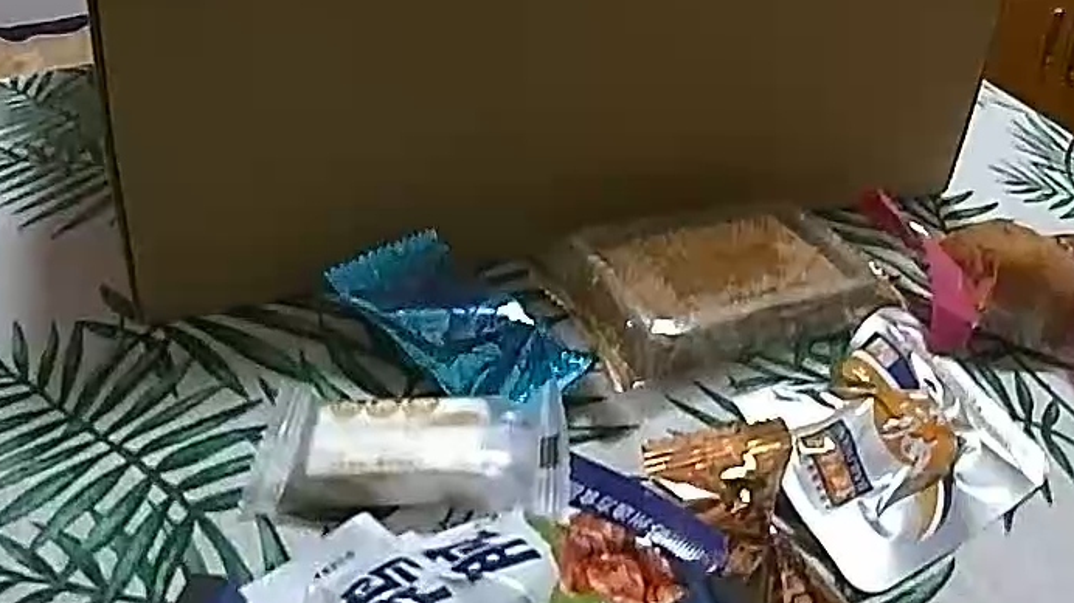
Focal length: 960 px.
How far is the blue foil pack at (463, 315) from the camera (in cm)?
24.9
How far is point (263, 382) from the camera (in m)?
0.238
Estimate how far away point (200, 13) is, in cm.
20.3
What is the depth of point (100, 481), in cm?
20.6
